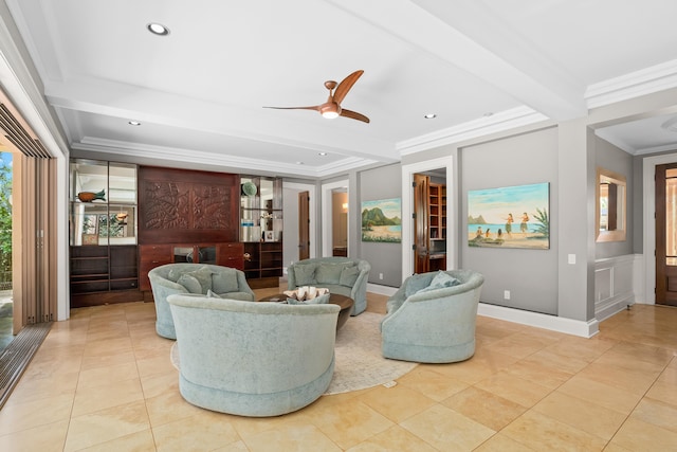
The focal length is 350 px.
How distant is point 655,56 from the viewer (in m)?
3.17

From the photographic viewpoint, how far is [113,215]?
6.10 meters

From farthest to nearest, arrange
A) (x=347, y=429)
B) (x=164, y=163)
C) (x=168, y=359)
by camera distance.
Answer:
(x=164, y=163), (x=168, y=359), (x=347, y=429)

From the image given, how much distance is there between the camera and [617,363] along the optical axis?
3.38 meters

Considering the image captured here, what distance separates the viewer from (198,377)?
2494 mm

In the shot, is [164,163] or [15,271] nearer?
[15,271]

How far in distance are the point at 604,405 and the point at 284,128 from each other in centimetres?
446

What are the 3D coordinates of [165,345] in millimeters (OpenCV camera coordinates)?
(-1927, 1332, 3934)

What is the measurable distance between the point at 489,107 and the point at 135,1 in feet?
12.6

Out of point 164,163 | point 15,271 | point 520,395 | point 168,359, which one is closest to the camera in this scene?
point 520,395

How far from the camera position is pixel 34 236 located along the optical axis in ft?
15.4

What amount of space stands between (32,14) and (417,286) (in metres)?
4.20

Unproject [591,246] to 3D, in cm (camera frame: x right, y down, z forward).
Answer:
(298, 24, 415)

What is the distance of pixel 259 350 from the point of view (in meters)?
2.31

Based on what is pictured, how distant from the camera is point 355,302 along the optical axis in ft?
16.7

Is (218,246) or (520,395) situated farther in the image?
(218,246)

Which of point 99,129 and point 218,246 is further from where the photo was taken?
point 218,246

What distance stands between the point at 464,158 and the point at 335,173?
10.5 feet

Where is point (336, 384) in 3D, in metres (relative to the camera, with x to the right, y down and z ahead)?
(-0.01, 1.30, 2.90)

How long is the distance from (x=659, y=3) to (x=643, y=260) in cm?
505

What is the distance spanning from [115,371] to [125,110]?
267 cm

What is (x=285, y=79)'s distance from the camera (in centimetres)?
363

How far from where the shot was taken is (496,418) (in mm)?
2412
